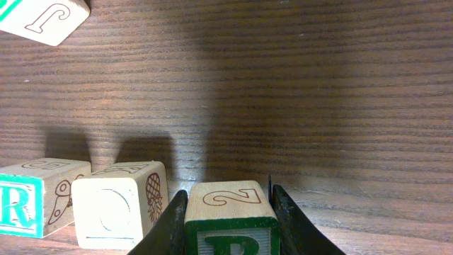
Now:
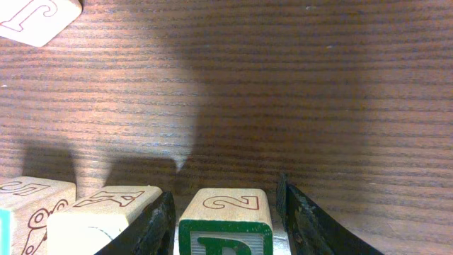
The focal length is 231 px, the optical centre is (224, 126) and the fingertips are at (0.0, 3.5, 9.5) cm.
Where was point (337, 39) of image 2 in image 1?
[308, 27]
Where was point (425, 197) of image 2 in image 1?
[387, 160]
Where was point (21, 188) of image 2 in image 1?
[46, 165]
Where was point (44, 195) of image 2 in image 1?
[67, 169]
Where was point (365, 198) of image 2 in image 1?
[337, 164]
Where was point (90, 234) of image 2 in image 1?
[107, 196]
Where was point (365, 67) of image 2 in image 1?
[332, 51]
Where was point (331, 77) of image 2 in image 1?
[304, 60]
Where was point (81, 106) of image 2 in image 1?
[92, 95]
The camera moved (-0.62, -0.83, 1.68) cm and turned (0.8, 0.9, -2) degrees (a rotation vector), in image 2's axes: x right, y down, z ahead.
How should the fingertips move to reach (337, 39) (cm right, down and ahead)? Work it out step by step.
Match in image 1: (308, 27)
Lens distortion: small
With the camera's turn undone = (308, 27) rotated by (-0.8, -0.9, 2) degrees = (307, 34)
Parallax in x = 307 - 337 = -30 px
Pixels from centre = 307 - 224 = 83 px
Depth = (focal length * move right - pixels from centre * move ahead) / parallax = (231 * (-0.62) - 83 * 1.68) / (-30) = (-143.22 - 139.44) / (-30) = -282.66 / (-30) = 9.4 cm
Right of the camera = (x - centre x) * depth / focal length = (337 - 224) * 9.4 / 231 = 4.6 cm
Down from the camera = (y - centre y) * depth / focal length = (39 - 126) * 9.4 / 231 = -3.5 cm
Offset = (right, down, depth) - fingertips = (4.6, -3.5, 9.4) - (0.0, 3.5, 9.5) = (4.6, -7.0, -0.1) cm
Between the fingers? no
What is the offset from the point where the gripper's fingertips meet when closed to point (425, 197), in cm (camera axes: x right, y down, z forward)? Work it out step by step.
Match in image 1: (387, 160)
Lens distortion: small
With the camera's turn undone = (387, 160) rotated by (-0.8, -0.9, 2) degrees = (381, 168)
Parallax in x = 381 - 425 = -44 px
Pixels from centre = 381 - 224 = 157 px
Depth = (focal length * move right - pixels from centre * move ahead) / parallax = (231 * (-0.62) - 157 * 1.68) / (-44) = (-143.22 - 263.76) / (-44) = -406.98 / (-44) = 9.2 cm
Right of the camera ~ 8.2 cm
Down from the camera ~ 2.9 cm
Offset = (right, down, depth) - fingertips = (8.2, 2.9, 9.2) - (0.0, 3.5, 9.5) = (8.2, -0.6, -0.3) cm
Between the fingers? no
